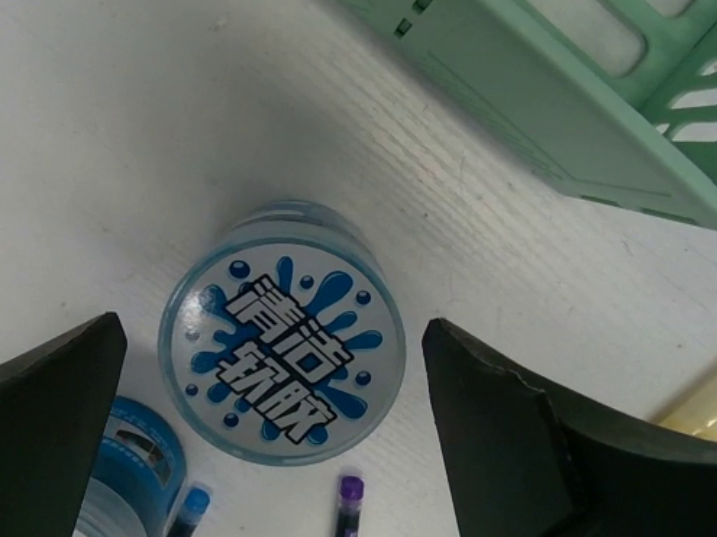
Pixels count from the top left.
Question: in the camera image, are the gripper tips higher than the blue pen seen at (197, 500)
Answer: Yes

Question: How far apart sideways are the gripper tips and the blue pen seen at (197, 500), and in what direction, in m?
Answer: 0.034 m to the left

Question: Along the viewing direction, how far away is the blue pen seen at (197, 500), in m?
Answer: Approximately 0.230 m

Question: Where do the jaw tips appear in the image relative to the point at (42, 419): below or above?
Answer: Above

